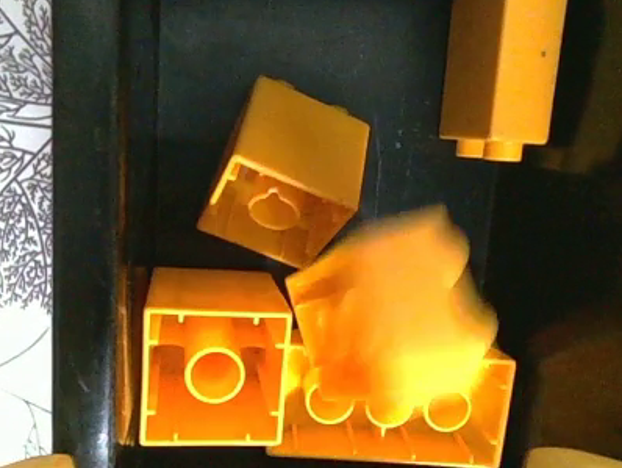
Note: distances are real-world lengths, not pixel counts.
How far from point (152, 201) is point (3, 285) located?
0.172ft

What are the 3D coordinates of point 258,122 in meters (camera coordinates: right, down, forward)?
(-0.012, -0.026, 0.144)

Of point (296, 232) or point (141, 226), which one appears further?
point (296, 232)

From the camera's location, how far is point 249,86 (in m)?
0.164

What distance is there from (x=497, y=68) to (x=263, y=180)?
0.061 metres

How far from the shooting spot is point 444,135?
0.560ft

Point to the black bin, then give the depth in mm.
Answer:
(89, 194), 88 mm

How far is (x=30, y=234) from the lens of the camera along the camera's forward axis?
0.162 m

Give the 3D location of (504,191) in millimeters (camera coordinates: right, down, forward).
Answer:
(55, -12, 177)

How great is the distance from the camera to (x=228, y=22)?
6.31 inches

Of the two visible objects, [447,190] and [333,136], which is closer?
[333,136]

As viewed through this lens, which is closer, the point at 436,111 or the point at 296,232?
the point at 296,232

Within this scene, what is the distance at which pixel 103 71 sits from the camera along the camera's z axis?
8.5 centimetres

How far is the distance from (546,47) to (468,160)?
4.2 centimetres

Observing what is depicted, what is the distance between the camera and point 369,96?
0.558 feet

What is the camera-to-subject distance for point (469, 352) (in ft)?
0.415

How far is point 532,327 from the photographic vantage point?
0.161 m

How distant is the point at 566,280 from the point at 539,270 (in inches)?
0.45
